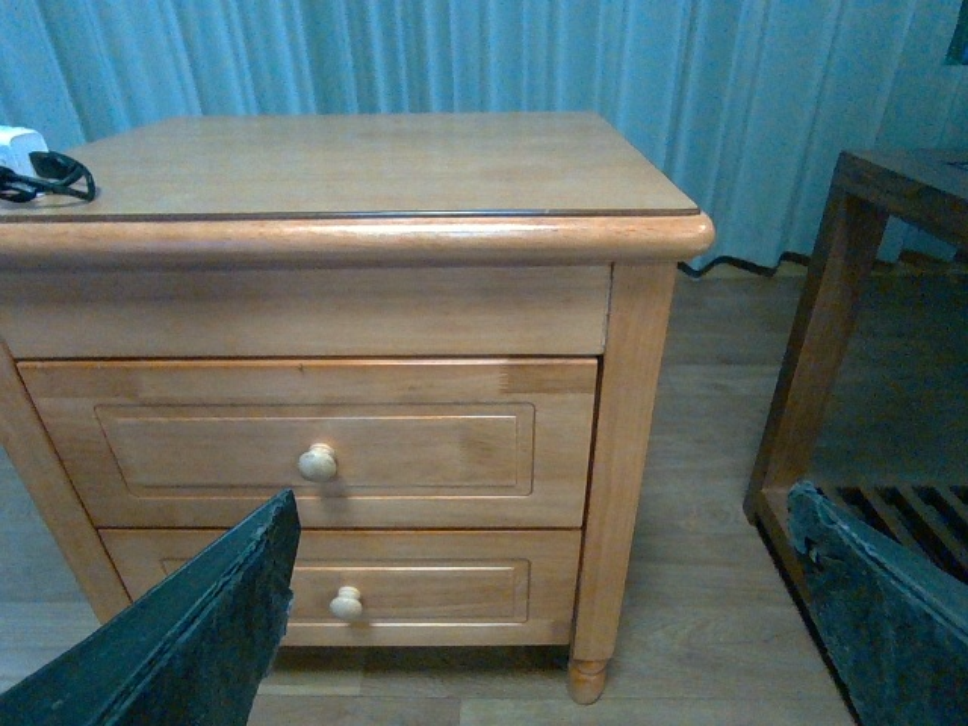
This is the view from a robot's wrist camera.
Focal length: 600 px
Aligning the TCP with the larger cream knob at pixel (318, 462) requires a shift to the left.
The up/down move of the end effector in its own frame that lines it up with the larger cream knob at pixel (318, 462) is 7 in down.
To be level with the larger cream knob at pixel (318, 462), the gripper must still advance 9 in.
